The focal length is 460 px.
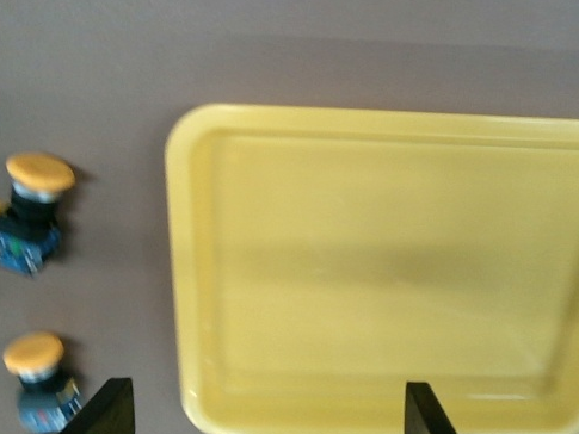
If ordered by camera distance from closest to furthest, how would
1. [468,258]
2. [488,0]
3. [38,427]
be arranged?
[488,0] < [468,258] < [38,427]

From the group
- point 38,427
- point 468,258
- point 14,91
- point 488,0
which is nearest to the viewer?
point 488,0

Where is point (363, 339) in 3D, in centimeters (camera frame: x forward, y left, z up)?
(36.4, -5.9, -9.7)

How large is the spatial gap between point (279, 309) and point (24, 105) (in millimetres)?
225

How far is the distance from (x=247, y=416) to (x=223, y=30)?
0.287 meters

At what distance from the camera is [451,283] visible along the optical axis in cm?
34.6

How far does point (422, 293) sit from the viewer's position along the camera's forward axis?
0.350 metres

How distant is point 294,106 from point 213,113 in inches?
2.20

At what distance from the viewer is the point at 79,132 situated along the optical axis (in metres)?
0.311

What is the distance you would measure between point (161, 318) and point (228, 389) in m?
0.082

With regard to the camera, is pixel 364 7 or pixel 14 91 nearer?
pixel 364 7

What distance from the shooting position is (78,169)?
319 mm

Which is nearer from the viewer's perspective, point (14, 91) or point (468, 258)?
point (14, 91)

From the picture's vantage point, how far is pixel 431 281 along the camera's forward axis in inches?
13.63

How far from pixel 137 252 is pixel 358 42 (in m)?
0.211

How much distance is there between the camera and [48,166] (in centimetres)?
30.3

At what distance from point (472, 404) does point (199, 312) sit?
0.239 meters

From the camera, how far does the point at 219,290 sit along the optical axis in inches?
13.78

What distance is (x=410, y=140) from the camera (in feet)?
1.011

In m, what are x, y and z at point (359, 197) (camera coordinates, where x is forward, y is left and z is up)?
(0.323, -0.050, 0.014)

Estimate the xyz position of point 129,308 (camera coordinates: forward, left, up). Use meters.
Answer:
(0.357, 0.123, -0.070)

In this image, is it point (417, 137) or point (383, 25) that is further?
point (417, 137)

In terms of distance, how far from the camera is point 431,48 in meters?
0.287
